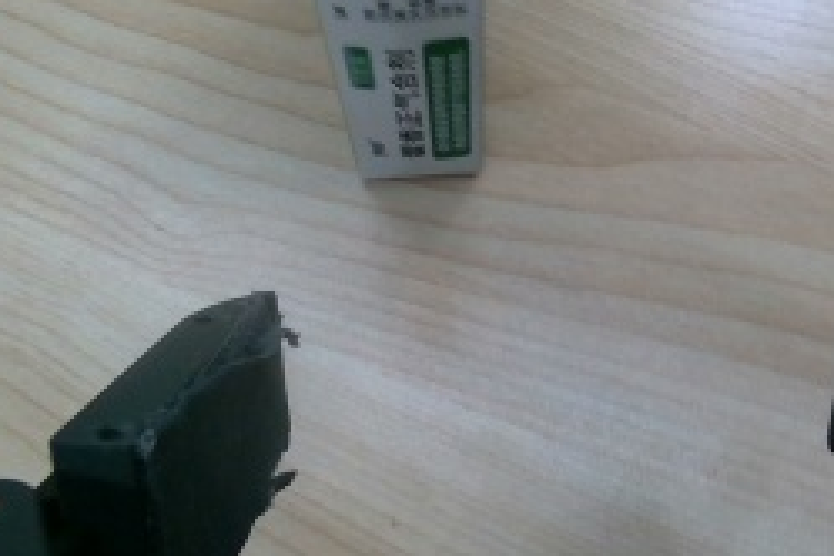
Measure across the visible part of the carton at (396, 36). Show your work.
Physical size: about 2.6 cm
Edge pixels: (326, 36), (480, 36)
Apparent size = 480 - 326 = 154 px
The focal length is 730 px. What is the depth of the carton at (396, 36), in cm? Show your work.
Depth = focal length * physical size / apparent size = 730 * 2.6 / 154 = 12.3 cm
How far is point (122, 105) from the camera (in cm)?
17.0
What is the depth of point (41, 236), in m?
0.155
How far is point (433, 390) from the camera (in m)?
0.146
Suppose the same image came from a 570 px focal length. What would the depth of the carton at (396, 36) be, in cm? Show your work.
Depth = focal length * physical size / apparent size = 570 * 2.6 / 154 = 9.6 cm
